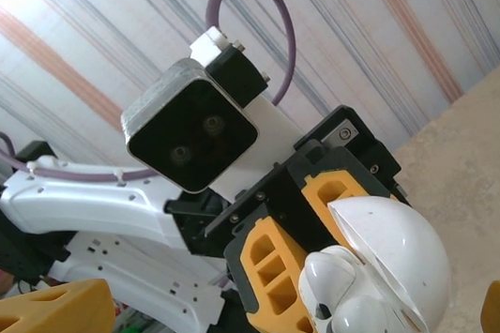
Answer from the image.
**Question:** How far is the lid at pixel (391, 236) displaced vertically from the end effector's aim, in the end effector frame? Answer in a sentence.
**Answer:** That's 2.2 cm up, gripper frame.

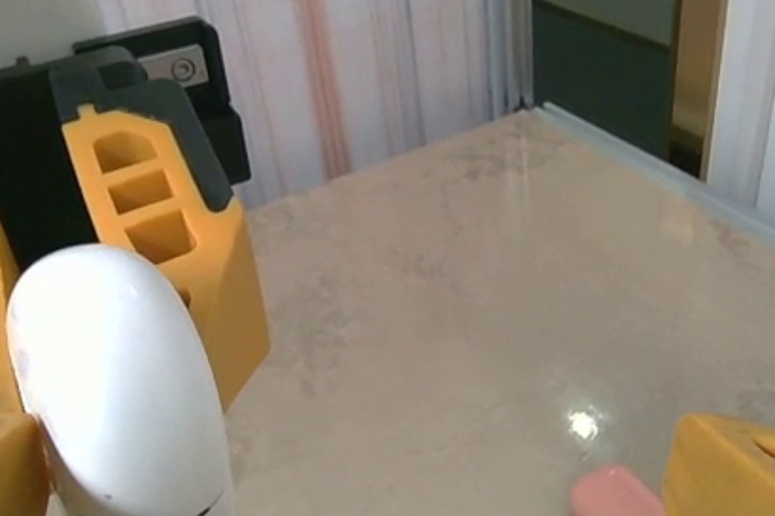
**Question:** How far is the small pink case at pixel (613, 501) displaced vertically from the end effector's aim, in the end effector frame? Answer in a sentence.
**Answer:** That's 28.5 cm down, gripper frame.

